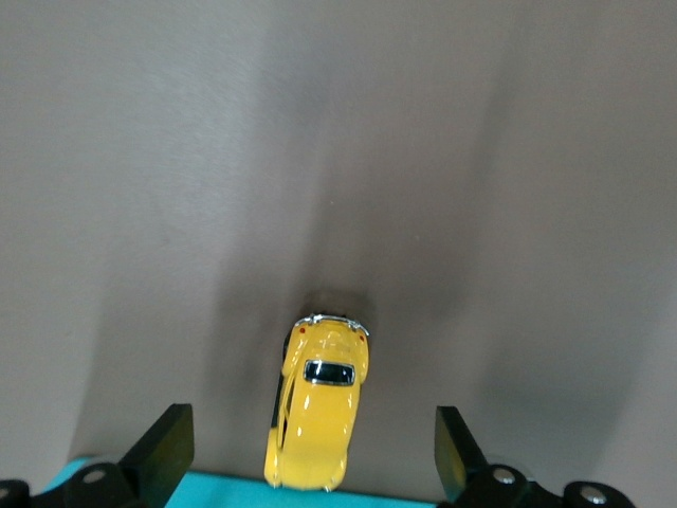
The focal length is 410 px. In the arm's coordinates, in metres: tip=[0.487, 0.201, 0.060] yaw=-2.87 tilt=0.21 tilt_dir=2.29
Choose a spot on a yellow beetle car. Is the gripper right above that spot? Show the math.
Yellow beetle car: pixel (317, 409)
Where the gripper would land: (314, 376)
Offset right in the picture ~ 0.001 m
Offset up in the picture ~ -0.016 m
Picture right, in the arm's axes = (cos(yaw), sin(yaw)) = (cos(-2.87), sin(-2.87)) = (-0.963, -0.268)
Picture up, in the arm's axes = (-sin(yaw), cos(yaw)) = (0.268, -0.963)
Move = offset right * picture right + offset up * picture up = 0.001 * (-0.963, -0.268) + (-0.016) * (0.268, -0.963) = (-0.005, 0.015) m
New position = tip + move = (0.487, 0.201) + (-0.005, 0.015) = (0.482, 0.216) m
Length of the move = sqrt((-0.005)**2 + 0.015**2) = 0.016 m
Lined up (within 0.02 m)? 0.016 < 0.02, so yes
